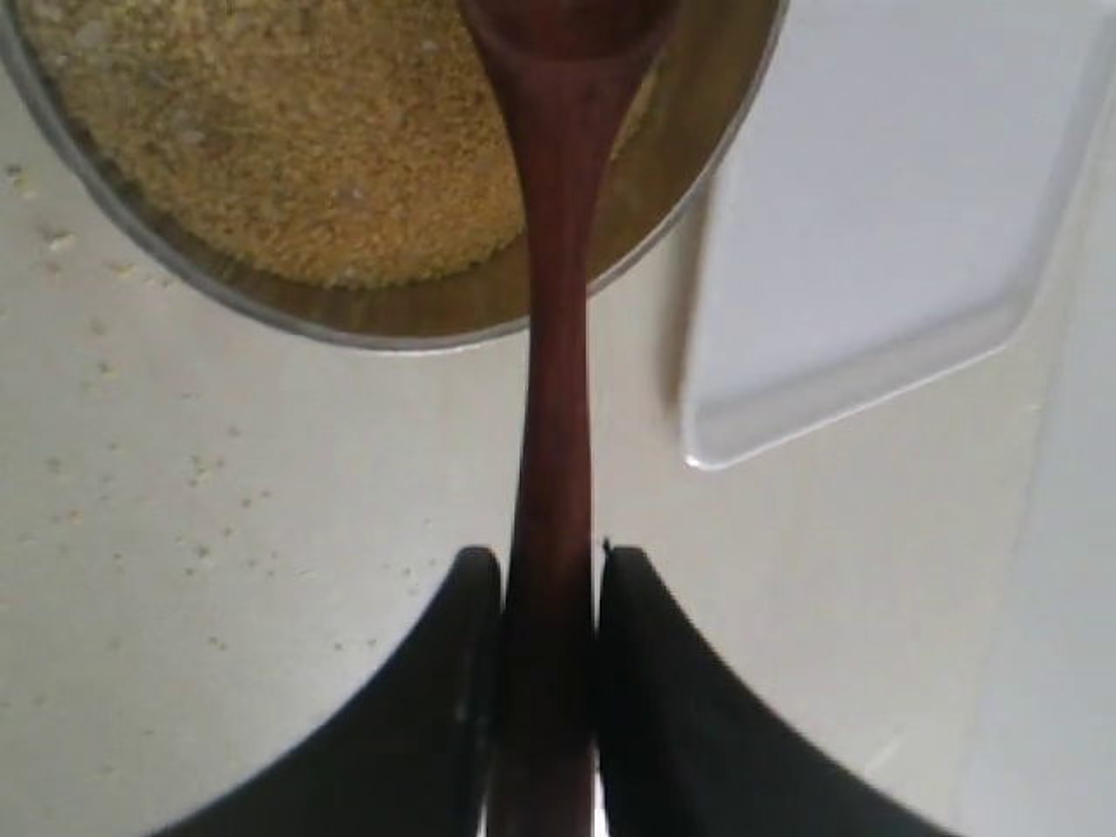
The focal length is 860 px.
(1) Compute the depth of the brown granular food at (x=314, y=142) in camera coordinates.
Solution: 14.8 cm
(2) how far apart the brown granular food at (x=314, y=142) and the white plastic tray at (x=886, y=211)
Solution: 27.1 cm
